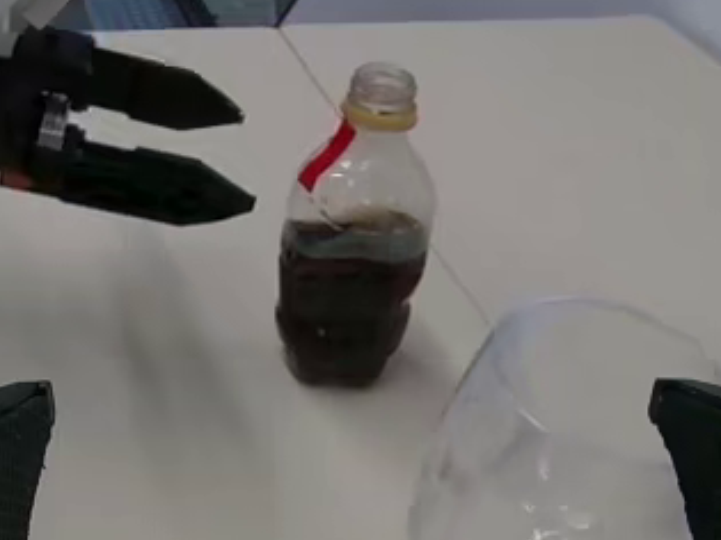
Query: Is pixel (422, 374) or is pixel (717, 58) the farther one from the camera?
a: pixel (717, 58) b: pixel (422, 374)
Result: a
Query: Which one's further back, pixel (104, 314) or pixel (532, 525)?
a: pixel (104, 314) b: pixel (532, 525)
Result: a
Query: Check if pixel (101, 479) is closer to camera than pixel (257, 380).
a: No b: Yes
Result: b
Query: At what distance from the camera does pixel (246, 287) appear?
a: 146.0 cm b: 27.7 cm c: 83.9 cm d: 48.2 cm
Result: d
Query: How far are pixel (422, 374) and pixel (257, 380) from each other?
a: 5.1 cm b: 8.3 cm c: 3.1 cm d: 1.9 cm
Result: b
